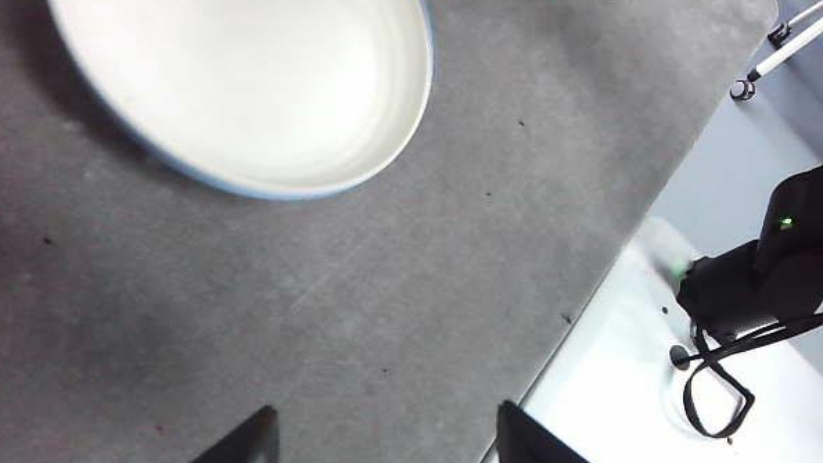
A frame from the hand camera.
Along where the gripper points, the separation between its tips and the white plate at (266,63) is 12.6 inches.
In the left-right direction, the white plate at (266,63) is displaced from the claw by 3.2 inches left.
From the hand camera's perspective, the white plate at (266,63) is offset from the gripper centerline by 2.1 inches up.
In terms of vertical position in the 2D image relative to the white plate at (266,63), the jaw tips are further down.
